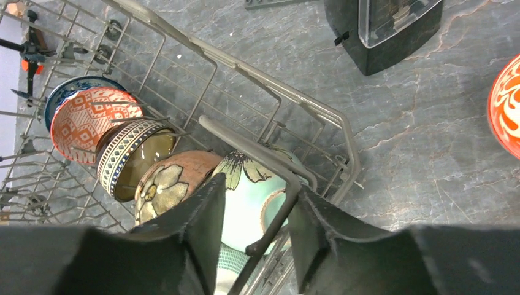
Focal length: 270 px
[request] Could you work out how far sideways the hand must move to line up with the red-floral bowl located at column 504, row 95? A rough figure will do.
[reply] right: 8 in
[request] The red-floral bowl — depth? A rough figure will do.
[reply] approximately 9 in
